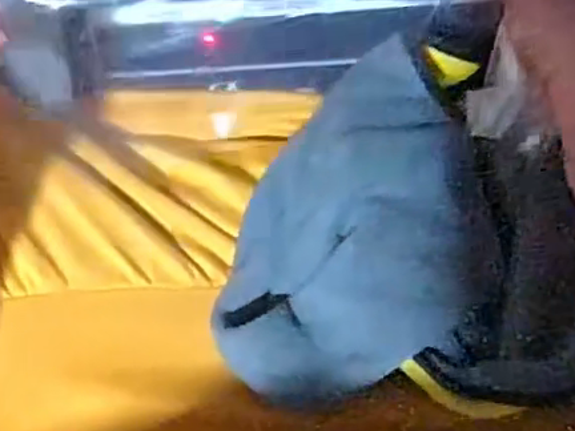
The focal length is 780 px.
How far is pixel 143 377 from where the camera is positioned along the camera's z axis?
1.303 feet

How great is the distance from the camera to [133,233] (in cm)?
41.0

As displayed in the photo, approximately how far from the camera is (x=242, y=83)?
45.4 centimetres

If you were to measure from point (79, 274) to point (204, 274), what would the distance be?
6.5cm

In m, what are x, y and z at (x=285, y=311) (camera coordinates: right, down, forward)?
(-0.001, 0.046, 0.366)

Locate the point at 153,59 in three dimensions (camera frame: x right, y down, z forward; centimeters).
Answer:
(-7.6, -8.9, 44.8)

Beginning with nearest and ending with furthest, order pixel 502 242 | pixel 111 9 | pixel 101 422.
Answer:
1. pixel 502 242
2. pixel 101 422
3. pixel 111 9

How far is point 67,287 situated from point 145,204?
0.200ft

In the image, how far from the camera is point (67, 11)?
0.430 meters

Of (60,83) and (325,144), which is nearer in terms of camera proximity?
(325,144)

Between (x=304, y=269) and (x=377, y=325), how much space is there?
0.144 feet

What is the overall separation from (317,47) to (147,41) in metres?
0.097

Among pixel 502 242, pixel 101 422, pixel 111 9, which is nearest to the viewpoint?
pixel 502 242

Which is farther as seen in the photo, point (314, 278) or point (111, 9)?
point (111, 9)

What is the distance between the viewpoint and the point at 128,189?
0.422 meters

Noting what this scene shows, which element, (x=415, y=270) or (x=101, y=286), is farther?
(x=101, y=286)

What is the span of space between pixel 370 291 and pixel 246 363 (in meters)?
0.067

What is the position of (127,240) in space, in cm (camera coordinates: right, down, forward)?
(-8.5, 1.3, 40.8)

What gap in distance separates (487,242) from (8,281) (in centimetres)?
23.9

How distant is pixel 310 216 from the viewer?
379 mm

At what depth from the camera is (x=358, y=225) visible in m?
0.370

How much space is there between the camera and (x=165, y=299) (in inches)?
15.80

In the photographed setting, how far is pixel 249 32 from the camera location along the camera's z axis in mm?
446
